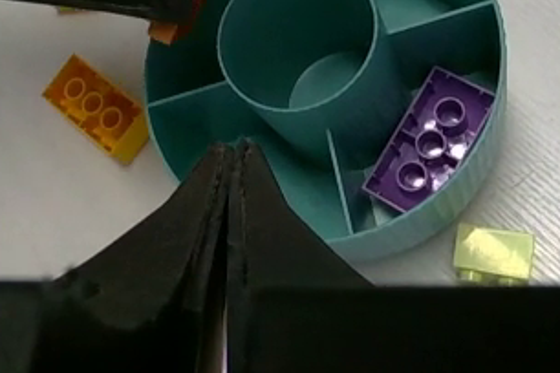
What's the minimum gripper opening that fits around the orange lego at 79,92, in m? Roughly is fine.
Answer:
0.03
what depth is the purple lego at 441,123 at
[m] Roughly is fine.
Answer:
0.30
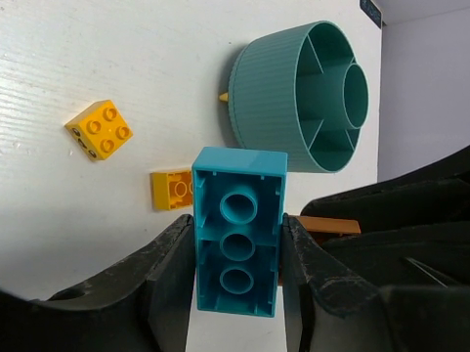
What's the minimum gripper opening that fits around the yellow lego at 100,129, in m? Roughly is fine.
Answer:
0.03
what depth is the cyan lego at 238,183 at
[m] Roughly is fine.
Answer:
0.13
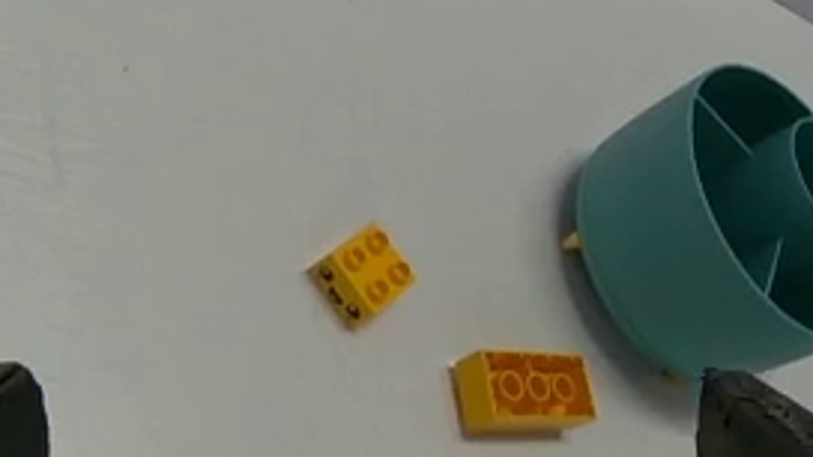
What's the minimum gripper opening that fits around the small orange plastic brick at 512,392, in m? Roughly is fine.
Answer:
0.04
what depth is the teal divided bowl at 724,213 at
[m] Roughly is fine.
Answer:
0.57
